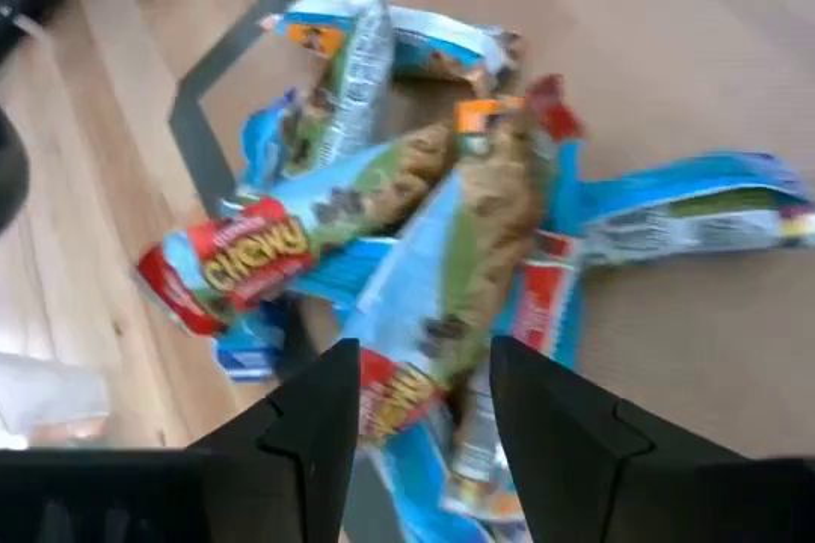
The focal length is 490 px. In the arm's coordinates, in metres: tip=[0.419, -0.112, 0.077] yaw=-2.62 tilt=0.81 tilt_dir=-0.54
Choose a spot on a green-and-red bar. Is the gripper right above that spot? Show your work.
Green-and-red bar: pixel (479, 242)
Where the gripper would land: (512, 393)
Offset right in the image: about 0.009 m, ignoring height (the point only appears left of the landing spot because of the viewpoint)
Offset up in the image: about 0.032 m
Image right, in the arm's axes = (cos(yaw), sin(yaw)) = (cos(-2.62), sin(-2.62)) = (-0.867, -0.498)
Image up, in the arm's axes = (-sin(yaw), cos(yaw)) = (0.498, -0.867)
Move = offset right * image right + offset up * image up = 0.009 * (-0.867, -0.498) + 0.032 * (0.498, -0.867) = (0.008, -0.032) m
Goal = tip + move = (0.419, -0.112) + (0.008, -0.032) = (0.427, -0.144) m
Length of the move = sqrt(0.008^2 + (-0.032)^2) = 0.033 m
Lined up (within 0.02 m)? 0.033 >= 0.02, so no
